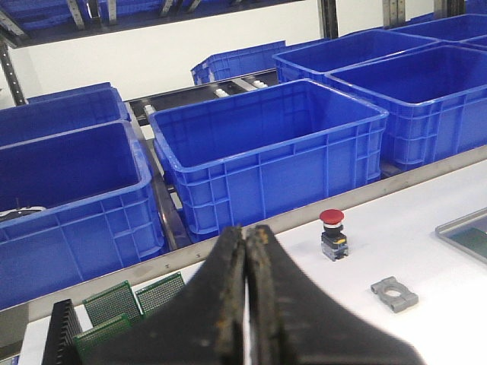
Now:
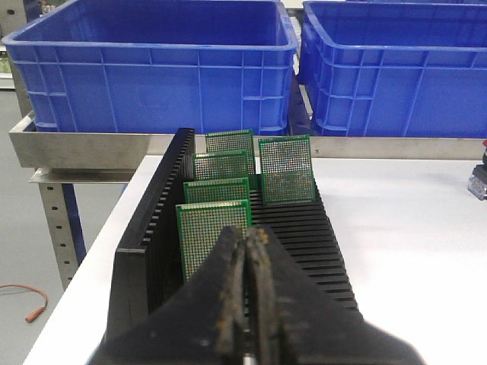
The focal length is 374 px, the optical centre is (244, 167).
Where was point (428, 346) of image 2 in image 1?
out of view
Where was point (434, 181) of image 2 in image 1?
[298, 251]
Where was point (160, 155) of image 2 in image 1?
[44, 319]
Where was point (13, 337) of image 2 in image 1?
out of view
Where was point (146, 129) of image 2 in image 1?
[21, 297]
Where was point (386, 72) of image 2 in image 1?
[232, 177]
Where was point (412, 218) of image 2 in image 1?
hidden
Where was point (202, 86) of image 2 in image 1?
[68, 240]
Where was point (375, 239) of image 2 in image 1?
hidden
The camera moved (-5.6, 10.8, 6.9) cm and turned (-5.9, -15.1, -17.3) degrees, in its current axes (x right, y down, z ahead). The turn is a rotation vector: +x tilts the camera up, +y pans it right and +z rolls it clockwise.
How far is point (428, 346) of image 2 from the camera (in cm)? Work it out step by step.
Match in image 1: out of view, so can't triangulate
Depth ≈ 30.7 cm
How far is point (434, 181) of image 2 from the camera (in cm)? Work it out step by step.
Match in image 1: (298, 251)
Lens distortion: small
Without the rotation = (298, 251) rotated by (5.9, 15.1, 17.3) degrees = (377, 244)
Disparity in y = 244 − 181 = 63 px
Pixels from centre = 244 − 167 = 77 px
Depth = (focal length × move down − pixels from centre × move ahead) ÷ disparity = (374 × 10.8 − 77 × 6.9) ÷ 63 = (4039.2 − 531.3) ÷ 63 = 3507.9 ÷ 63 = 55.7 cm
